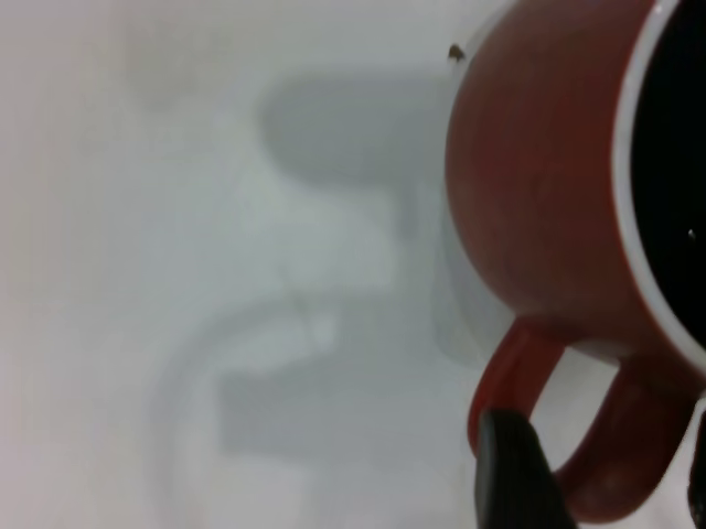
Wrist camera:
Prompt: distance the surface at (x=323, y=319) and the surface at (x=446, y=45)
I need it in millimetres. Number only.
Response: 87

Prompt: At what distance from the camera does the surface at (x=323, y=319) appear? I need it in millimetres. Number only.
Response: 201

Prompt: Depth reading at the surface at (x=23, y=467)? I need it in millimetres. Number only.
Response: 197

